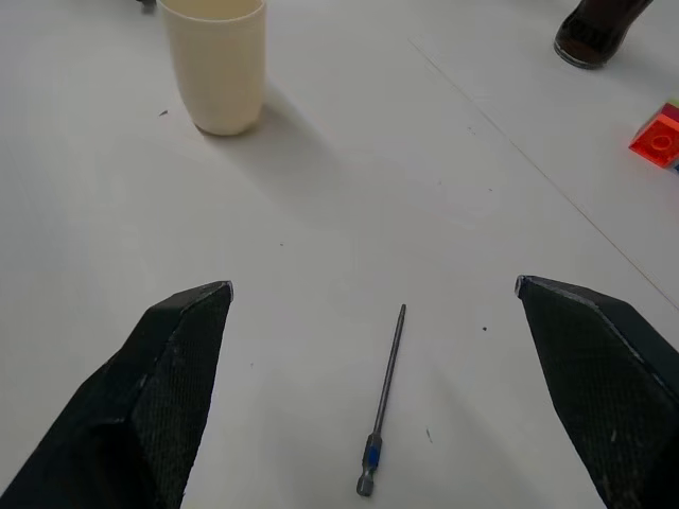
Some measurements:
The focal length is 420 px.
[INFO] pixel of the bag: No bag visible.
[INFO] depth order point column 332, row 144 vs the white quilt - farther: No white quilt visible.
[INFO] farther object (point column 375, row 233 | point column 171, row 338): Point column 375, row 233.
[INFO] point column 560, row 230 depth estimate: 11 in.
[INFO] paper cup position in the image: column 214, row 63
